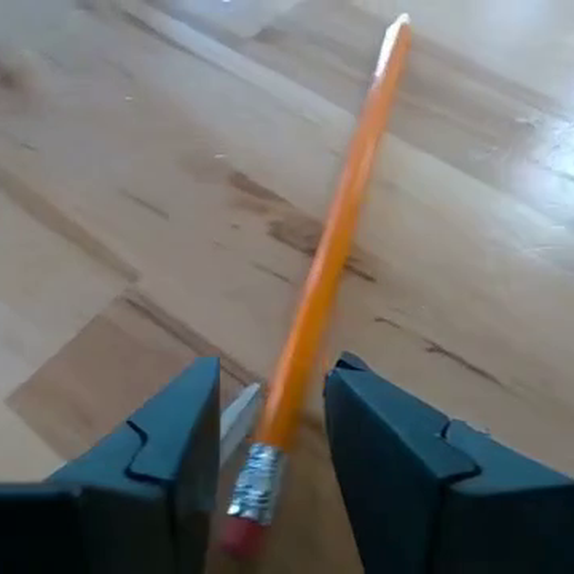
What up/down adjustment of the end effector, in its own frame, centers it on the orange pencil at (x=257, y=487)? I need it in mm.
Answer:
down: 16 millimeters
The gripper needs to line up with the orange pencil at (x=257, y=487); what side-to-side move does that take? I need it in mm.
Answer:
left: 5 millimeters
